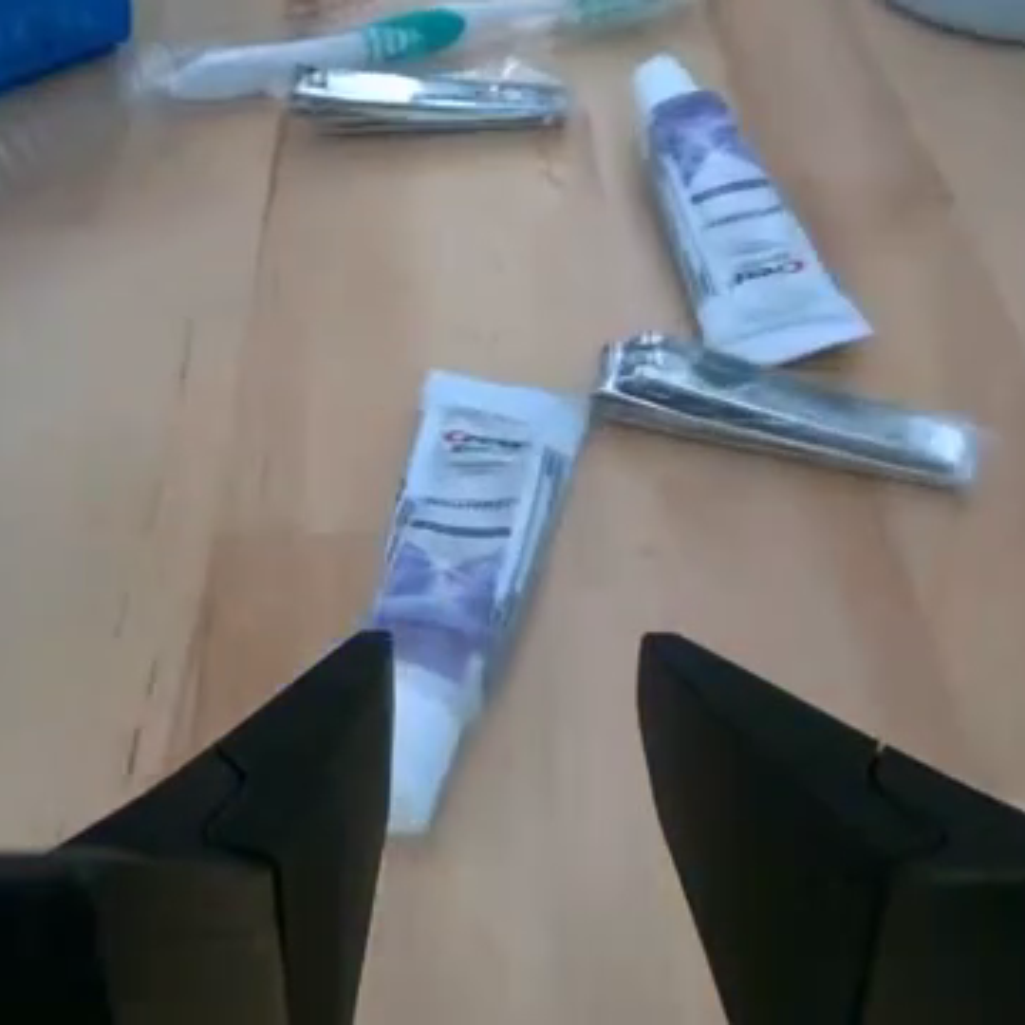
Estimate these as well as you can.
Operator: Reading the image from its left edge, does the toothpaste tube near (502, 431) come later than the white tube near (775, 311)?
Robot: No
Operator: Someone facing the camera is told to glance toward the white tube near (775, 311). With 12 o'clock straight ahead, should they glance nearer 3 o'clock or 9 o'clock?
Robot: 9 o'clock
